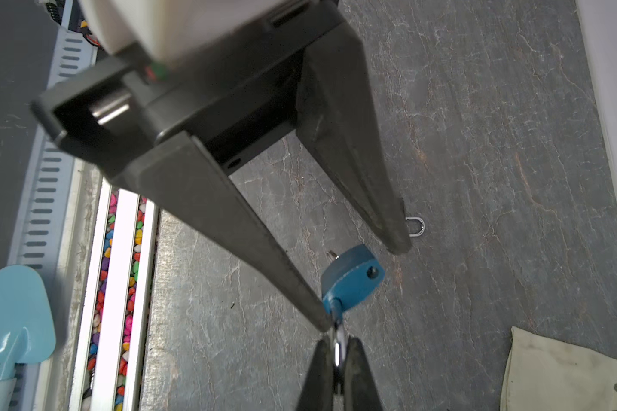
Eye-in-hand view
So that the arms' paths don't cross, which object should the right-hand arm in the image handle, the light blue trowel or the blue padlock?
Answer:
The blue padlock
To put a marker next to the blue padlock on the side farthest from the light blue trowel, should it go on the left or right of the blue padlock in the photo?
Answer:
Right
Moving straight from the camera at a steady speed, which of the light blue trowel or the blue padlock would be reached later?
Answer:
The light blue trowel
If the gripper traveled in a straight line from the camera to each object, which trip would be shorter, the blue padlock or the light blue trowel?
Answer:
The blue padlock
